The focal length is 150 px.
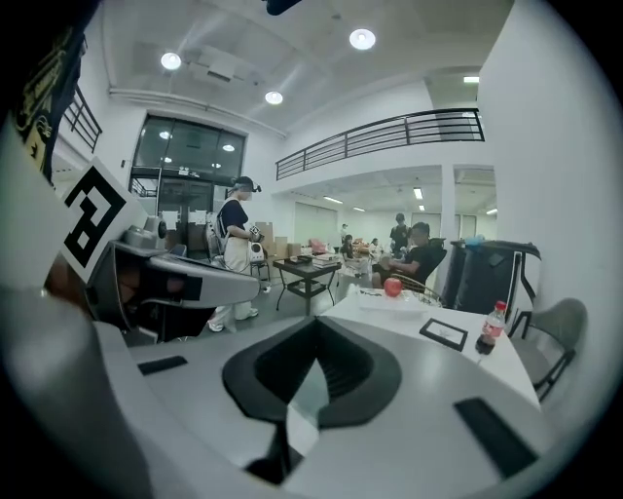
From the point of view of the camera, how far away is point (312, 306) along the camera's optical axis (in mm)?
2005

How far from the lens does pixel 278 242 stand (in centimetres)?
585.9

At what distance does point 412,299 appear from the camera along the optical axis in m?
0.537

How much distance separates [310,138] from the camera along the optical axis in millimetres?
4274

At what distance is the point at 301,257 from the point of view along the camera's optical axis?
185.3cm

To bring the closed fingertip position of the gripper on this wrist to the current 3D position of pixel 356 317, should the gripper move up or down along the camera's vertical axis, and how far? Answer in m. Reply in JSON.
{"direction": "down", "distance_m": 0.212}

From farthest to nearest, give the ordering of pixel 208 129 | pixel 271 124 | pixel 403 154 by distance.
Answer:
pixel 271 124 → pixel 208 129 → pixel 403 154

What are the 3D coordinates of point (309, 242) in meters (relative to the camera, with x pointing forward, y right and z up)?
(7.332, -0.253, 0.205)

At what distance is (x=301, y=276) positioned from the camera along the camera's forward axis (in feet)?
4.658

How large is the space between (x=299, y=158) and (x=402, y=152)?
339.0 centimetres

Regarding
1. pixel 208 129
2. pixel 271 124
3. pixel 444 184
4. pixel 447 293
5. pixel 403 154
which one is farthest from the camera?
pixel 271 124

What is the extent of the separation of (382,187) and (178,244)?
21.131 feet

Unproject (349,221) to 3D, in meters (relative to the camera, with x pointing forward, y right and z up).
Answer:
(7.605, 1.892, 1.298)

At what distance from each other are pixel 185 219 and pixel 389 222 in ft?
26.328

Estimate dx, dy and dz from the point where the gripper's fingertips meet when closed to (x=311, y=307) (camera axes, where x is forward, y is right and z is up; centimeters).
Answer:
(186.5, -2.3, -80.4)

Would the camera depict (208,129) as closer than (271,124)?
Yes

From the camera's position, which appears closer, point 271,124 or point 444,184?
point 444,184

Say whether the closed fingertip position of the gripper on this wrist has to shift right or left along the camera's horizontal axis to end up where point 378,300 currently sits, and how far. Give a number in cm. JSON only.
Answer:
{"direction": "right", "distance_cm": 25.9}

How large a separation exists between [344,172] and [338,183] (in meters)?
0.596

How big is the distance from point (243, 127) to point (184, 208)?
3.619 meters

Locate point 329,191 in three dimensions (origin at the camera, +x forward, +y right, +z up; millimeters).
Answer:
(4897, 530, 1892)

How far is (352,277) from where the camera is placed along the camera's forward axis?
350.4 centimetres

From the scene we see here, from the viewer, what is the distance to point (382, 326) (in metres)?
0.447

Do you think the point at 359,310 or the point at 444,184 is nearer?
the point at 359,310

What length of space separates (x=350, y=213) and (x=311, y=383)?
307.80 inches

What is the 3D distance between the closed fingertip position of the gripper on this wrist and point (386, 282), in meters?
0.591

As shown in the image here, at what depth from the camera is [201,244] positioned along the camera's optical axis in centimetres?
425.2
